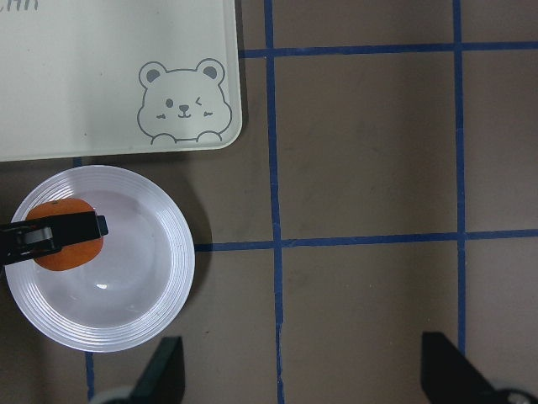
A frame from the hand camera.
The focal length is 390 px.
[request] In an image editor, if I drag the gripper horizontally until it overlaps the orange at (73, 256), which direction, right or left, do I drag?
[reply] Left.
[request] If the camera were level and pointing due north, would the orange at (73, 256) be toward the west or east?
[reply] West.
